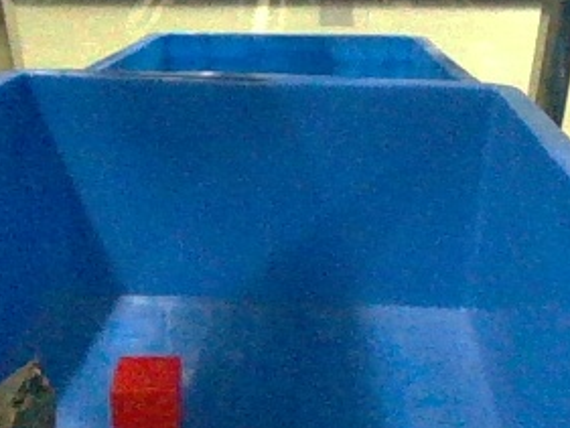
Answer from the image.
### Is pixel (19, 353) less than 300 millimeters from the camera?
no

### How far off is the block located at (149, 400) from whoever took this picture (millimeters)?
439 millimeters

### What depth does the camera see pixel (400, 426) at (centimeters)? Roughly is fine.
47 centimeters

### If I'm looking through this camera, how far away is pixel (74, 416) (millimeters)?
473 millimeters

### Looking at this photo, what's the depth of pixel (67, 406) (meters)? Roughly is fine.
0.48 meters

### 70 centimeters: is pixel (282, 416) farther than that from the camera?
no

